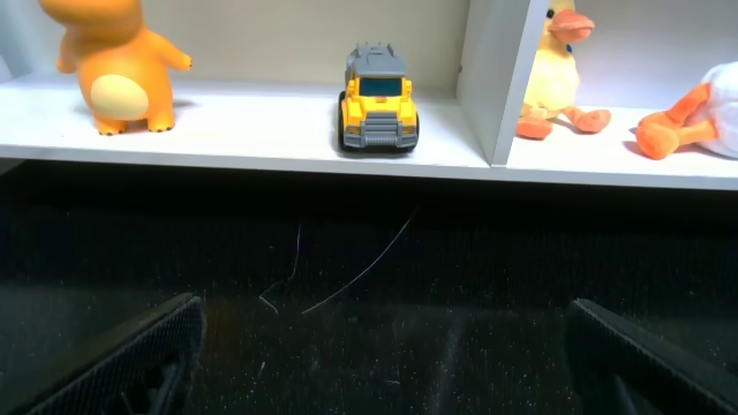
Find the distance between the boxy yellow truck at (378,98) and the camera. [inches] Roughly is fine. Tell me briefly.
It's 11 inches away.
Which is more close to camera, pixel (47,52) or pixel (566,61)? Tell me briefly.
The nearer one is pixel (566,61).
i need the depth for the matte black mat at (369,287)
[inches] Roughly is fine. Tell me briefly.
About 12 inches.
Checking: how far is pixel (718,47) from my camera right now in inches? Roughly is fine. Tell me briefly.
Estimated at 15 inches.
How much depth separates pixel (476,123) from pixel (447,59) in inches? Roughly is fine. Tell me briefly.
My estimate is 4 inches.
